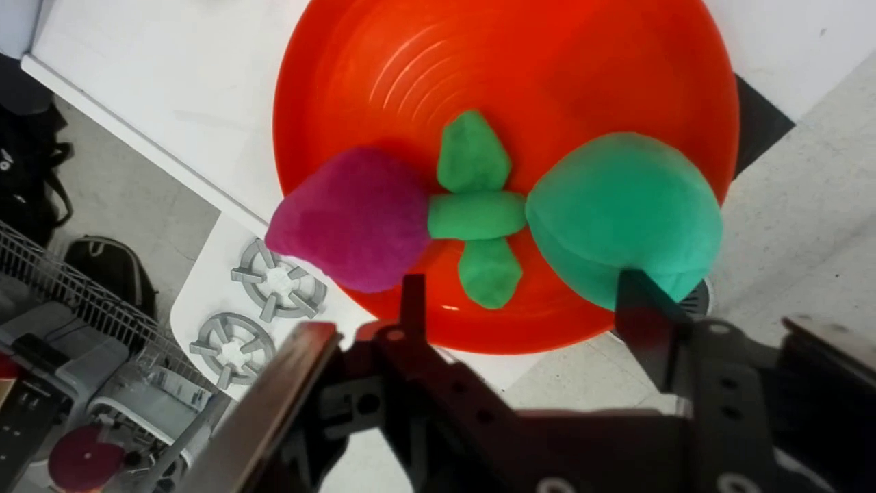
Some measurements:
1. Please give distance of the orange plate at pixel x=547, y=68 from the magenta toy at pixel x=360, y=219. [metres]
Somewhere around 0.095 m.
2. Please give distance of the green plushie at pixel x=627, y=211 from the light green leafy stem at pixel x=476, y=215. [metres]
Somewhere around 0.066 m.
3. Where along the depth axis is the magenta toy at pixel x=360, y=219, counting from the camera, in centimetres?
19.6 cm.
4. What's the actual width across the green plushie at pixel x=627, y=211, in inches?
2.2 in or so.
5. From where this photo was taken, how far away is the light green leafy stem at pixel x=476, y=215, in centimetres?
The camera is 20.8 cm from the light green leafy stem at pixel x=476, y=215.
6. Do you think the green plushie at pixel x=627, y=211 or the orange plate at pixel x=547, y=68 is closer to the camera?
The green plushie is closer.
